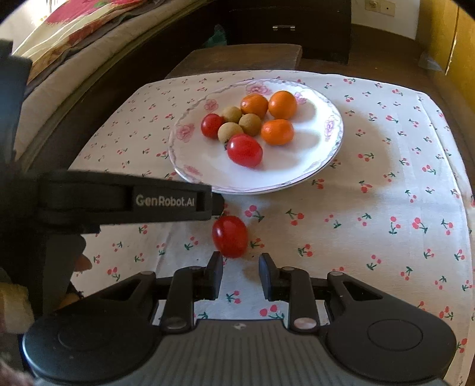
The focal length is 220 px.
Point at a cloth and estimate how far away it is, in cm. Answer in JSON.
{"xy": [386, 216], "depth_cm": 16.8}
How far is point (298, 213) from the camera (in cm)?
18.9
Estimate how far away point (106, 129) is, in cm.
33.0
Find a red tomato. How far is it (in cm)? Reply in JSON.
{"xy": [211, 122], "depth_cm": 23.2}
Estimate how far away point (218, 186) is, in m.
0.199
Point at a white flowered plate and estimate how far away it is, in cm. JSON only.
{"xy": [198, 158], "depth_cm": 23.1}
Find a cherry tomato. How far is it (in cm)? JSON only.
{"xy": [230, 232], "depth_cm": 16.9}
